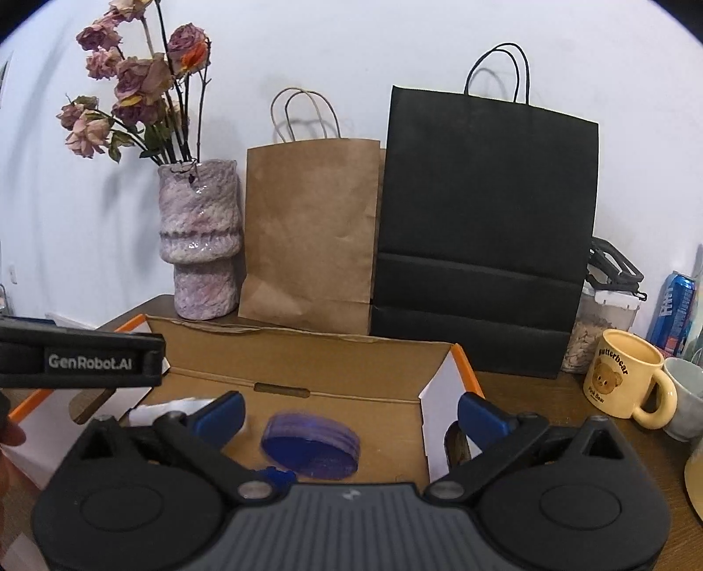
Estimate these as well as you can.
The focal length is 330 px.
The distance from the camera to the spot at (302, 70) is 15.7 inches.
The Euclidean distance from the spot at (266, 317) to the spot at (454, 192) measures 12.3 inches.
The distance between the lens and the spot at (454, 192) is 12.9 inches.
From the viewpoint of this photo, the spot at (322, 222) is 16.3 inches away.
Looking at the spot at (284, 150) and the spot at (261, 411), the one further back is the spot at (284, 150).
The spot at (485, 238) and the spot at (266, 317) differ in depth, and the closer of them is the spot at (485, 238).
